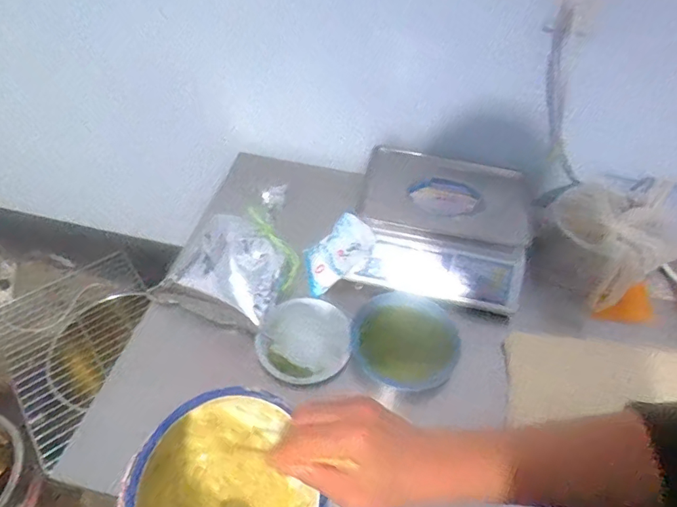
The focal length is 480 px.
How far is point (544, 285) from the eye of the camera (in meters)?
0.938

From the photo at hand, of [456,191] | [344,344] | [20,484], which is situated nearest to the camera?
[344,344]

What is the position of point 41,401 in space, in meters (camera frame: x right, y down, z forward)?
(-0.757, 0.376, 1.228)

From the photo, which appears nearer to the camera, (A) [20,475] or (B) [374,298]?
(B) [374,298]

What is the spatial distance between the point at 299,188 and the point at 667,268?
88.7 centimetres

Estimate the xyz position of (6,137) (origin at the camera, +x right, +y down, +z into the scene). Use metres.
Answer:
(-1.099, -0.385, 1.596)

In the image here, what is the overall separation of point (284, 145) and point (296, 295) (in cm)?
53.4

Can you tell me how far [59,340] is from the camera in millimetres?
1336

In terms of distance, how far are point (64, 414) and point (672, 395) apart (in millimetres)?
1351

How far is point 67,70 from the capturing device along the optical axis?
1.394 meters

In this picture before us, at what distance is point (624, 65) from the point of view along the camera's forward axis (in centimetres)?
68.3

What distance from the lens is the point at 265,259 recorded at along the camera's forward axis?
2.898 ft

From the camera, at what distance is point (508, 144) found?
3.334 ft

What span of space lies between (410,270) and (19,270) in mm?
1640

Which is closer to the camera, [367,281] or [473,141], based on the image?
[367,281]

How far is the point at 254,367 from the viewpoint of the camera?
2.855 ft

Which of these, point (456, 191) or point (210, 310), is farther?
point (456, 191)

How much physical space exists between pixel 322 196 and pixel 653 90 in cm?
80.5

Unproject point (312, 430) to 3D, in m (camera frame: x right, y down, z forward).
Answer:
(-0.021, 0.145, 0.396)

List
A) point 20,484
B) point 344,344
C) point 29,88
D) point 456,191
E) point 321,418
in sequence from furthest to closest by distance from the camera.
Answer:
point 29,88 > point 20,484 > point 456,191 > point 344,344 > point 321,418

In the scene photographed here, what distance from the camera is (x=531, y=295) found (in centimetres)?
95.7

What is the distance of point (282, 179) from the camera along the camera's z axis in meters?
1.335

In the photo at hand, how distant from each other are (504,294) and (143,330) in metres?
0.698
